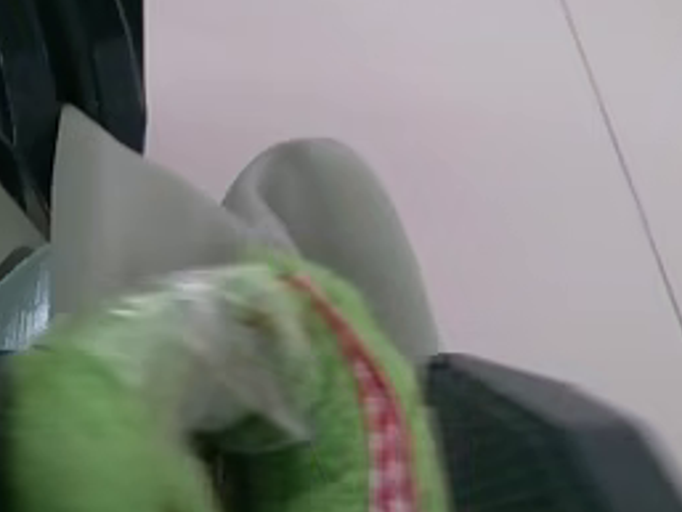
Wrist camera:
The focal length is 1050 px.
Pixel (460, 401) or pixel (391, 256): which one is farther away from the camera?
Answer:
Pixel (391, 256).
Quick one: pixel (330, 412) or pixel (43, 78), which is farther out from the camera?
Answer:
Pixel (43, 78).
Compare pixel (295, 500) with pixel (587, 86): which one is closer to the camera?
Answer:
Pixel (295, 500).
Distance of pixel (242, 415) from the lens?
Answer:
About 112 mm.
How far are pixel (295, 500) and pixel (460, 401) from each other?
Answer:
About 37 mm.
